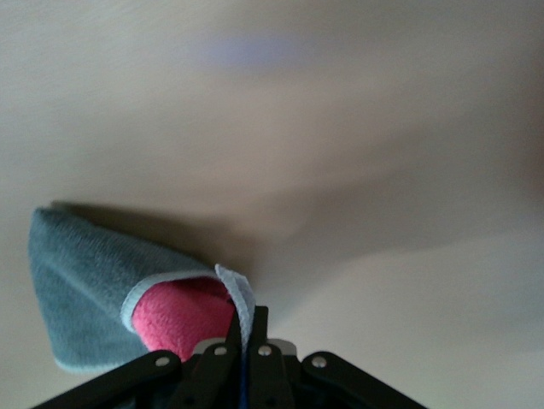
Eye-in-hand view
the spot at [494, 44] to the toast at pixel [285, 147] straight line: Not in view
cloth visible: Yep
